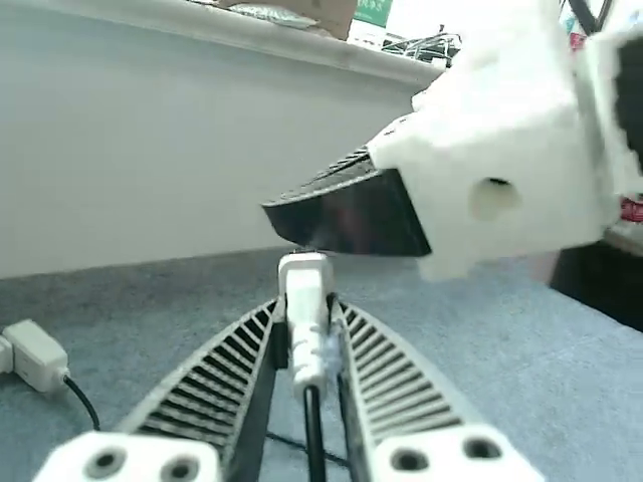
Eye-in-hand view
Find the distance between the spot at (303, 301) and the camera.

126 mm

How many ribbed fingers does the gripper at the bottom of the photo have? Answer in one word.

Two

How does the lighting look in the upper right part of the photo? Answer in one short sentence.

It is very bright and overexposed there.

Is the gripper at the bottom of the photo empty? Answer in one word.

No

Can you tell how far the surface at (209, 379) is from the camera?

94 mm

